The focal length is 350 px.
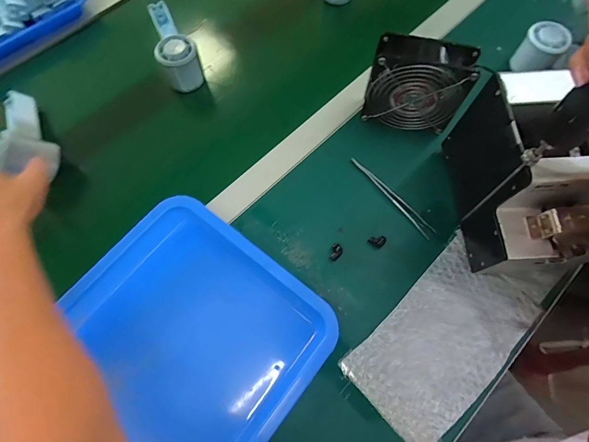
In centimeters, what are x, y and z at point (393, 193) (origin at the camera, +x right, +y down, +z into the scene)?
(13.1, -3.6, 46.6)

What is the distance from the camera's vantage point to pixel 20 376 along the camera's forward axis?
0.822ft

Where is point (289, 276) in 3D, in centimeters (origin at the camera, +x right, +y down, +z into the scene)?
(-0.5, 6.3, 39.9)

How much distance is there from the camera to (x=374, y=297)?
41.9 cm

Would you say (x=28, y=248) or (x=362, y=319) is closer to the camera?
(x=28, y=248)

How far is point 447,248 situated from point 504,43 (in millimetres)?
686

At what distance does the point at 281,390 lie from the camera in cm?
37.3

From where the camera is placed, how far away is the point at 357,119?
51.1 cm

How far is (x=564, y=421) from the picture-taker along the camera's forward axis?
107.2cm

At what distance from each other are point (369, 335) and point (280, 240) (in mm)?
154

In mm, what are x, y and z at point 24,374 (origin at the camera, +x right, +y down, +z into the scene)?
(-193, 110, 253)

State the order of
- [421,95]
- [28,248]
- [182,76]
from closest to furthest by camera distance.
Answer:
[28,248], [421,95], [182,76]

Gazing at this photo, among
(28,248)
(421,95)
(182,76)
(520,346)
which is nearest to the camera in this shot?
(28,248)

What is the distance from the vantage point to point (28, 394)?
243 millimetres

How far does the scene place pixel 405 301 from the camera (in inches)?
16.30

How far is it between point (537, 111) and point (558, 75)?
0.041 meters

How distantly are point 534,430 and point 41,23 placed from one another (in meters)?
0.963

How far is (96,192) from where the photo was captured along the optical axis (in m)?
0.590

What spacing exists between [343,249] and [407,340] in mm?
126

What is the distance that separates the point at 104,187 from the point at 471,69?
1.852 feet

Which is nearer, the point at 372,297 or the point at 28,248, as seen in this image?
the point at 28,248

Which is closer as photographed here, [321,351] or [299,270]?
[321,351]

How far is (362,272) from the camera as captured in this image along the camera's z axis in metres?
0.431
